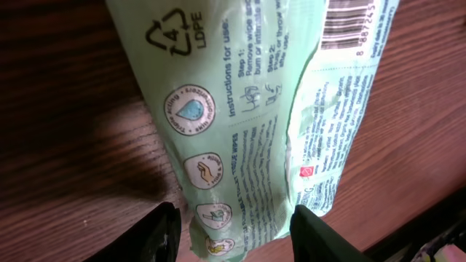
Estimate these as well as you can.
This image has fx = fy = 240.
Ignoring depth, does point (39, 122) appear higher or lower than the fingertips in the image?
higher
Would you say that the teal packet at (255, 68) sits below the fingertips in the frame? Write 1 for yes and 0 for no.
0
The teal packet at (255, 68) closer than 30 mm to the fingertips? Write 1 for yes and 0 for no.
0
